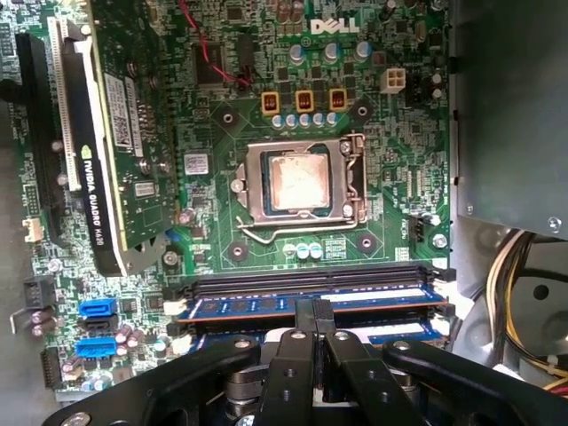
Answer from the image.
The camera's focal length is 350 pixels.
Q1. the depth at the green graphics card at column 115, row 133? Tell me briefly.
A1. 12.9 cm, roughly.

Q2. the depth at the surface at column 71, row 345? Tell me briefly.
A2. 20.9 cm, roughly.

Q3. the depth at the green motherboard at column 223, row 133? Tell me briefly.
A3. 19.6 cm, roughly.

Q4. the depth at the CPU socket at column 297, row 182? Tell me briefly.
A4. 19.5 cm, roughly.

